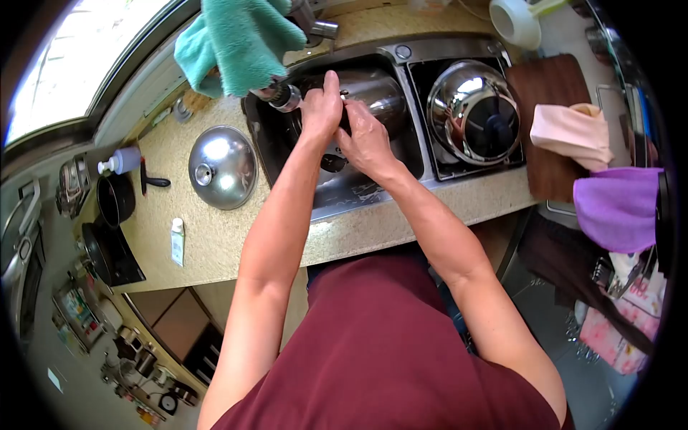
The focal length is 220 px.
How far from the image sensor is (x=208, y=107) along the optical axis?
44.0 centimetres

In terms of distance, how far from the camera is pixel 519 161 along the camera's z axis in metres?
0.42

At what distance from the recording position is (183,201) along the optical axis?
55.4 centimetres

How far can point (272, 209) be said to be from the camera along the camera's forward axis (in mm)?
289

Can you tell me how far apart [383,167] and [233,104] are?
39.5 centimetres

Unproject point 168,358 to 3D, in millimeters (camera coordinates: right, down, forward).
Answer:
(-1398, 1135, 1173)

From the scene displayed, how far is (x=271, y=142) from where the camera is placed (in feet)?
1.78

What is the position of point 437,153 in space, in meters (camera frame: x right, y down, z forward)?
(0.264, -0.179, 0.512)

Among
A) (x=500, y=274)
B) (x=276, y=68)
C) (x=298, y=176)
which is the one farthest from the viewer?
(x=500, y=274)

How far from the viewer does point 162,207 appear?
1.876ft

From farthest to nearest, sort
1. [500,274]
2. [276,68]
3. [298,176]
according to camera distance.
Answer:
[500,274], [298,176], [276,68]

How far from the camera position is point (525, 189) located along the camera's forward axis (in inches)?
17.07

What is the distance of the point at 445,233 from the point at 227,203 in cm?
50.5

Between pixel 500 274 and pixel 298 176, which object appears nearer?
pixel 298 176

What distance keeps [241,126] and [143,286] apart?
3.214 feet

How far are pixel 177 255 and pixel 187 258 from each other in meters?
0.04

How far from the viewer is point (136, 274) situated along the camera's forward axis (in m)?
0.73

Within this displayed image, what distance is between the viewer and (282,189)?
0.29 meters

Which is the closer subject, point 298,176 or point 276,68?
point 276,68

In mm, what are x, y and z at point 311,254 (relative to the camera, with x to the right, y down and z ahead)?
(-65, 84, 572)

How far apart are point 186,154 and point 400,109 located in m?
0.58

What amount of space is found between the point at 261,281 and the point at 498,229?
106.5cm
